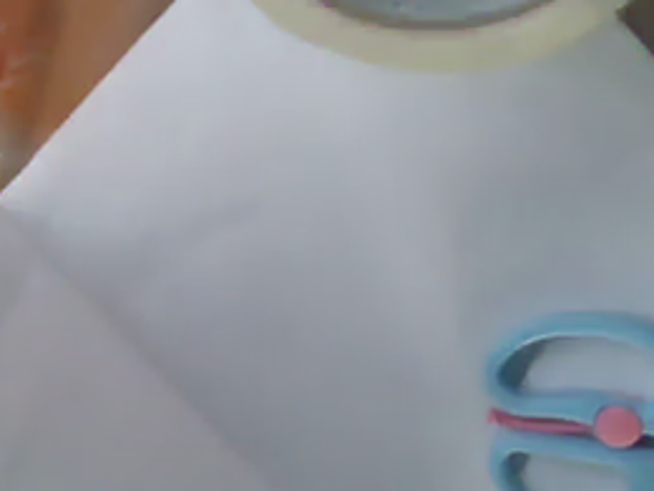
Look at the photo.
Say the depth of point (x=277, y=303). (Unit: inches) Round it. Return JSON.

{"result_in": 11}

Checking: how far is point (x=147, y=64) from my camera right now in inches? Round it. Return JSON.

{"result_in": 11}

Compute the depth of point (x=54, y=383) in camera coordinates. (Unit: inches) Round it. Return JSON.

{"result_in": 12}

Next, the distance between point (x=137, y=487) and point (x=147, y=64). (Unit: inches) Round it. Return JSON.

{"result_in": 5}

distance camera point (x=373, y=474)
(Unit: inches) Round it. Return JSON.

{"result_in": 12}

